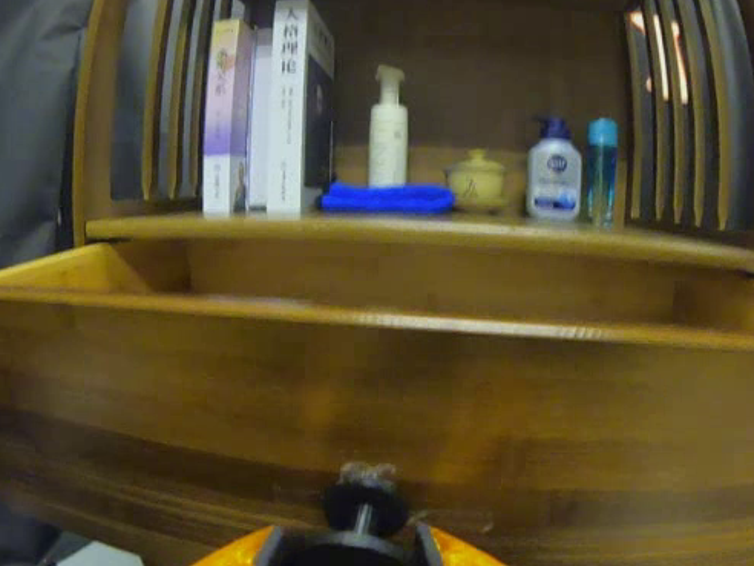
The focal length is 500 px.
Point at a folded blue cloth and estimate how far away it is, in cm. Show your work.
Location: (385, 200)
Edge pixels: (321, 197), (454, 200)
Size in pixels = √((454 − 321)² + (200 − 197)²) = 133 px
Actual size ≈ 13.4 cm
Distance from the camera = focal length × actual size ÷ size in pixels = 500 × 13.4 ÷ 133 = 50.4 cm
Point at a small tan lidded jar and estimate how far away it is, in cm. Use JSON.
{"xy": [477, 181], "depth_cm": 52.5}
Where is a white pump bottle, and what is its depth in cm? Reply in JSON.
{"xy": [388, 131], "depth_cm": 51.2}
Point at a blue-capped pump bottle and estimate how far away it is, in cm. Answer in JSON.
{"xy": [552, 172], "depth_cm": 50.7}
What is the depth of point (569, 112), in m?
0.56
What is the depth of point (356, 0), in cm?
54.9
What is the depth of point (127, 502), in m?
0.18
